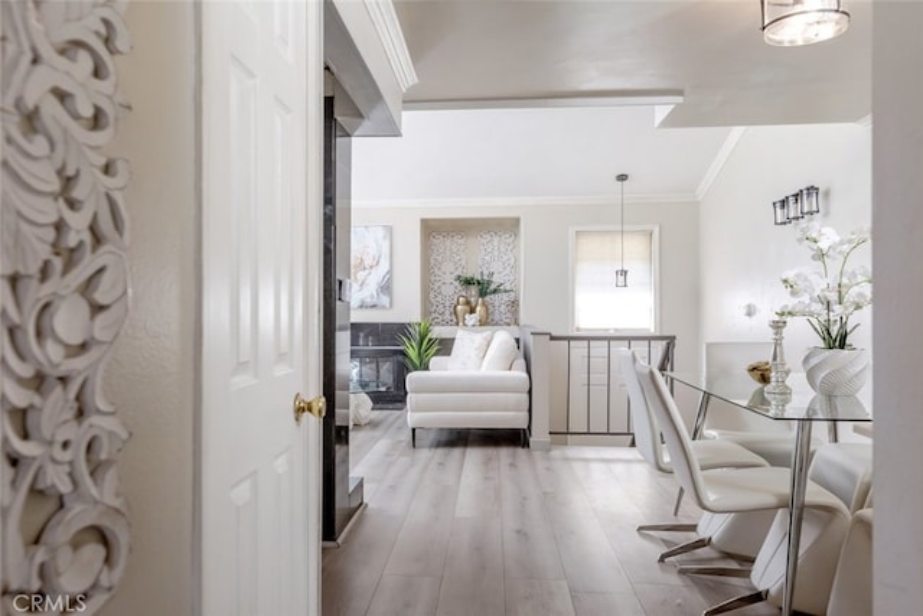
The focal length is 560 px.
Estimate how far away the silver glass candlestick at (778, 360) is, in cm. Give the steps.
Edges: (779, 317), (779, 404)
Actual size ≈ 38.3 cm
Size in the image = 404 − 317 = 87 px
Depth = focal length × actual size ÷ size in the image = 560 × 38.3 ÷ 87 = 246.5 cm
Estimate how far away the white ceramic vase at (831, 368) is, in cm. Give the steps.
Edges: (802, 364), (869, 364)
Actual size ≈ 28.2 cm
Size in the image = 869 − 802 = 67 px
Depth = focal length × actual size ÷ size in the image = 560 × 28.2 ÷ 67 = 235.7 cm
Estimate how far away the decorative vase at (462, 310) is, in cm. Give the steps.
Edges: (462, 295), (462, 326)
Actual size ≈ 40.7 cm
Size in the image = 326 − 295 = 31 px
Depth = focal length × actual size ÷ size in the image = 560 × 40.7 ÷ 31 = 735.2 cm
